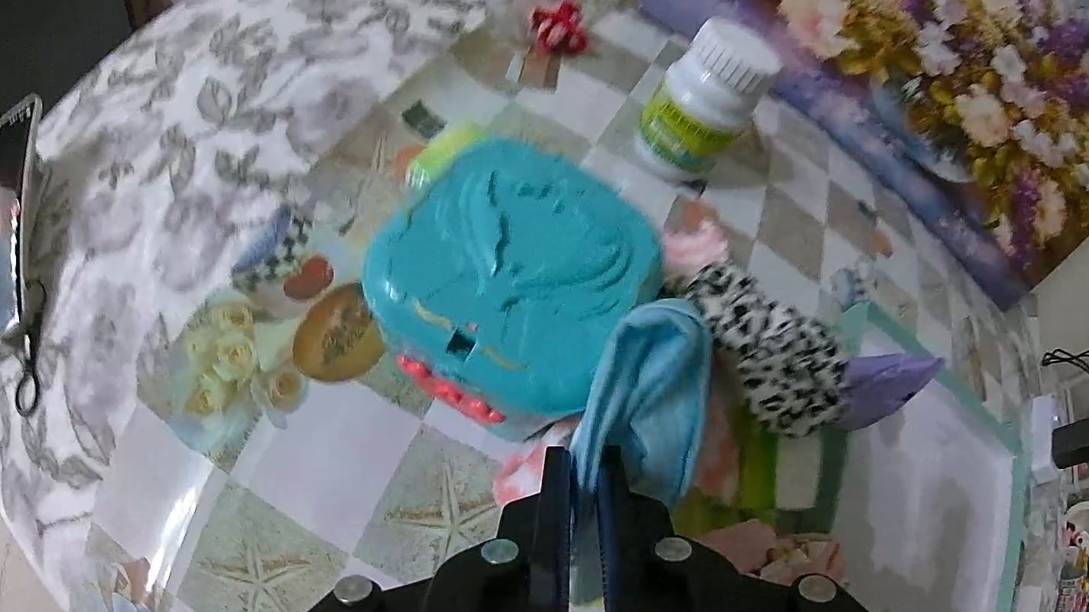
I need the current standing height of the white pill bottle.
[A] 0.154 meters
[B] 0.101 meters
[B]
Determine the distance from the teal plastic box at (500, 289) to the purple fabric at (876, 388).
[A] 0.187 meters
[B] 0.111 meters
[A]
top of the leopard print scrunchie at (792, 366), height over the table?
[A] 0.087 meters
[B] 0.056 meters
[A]
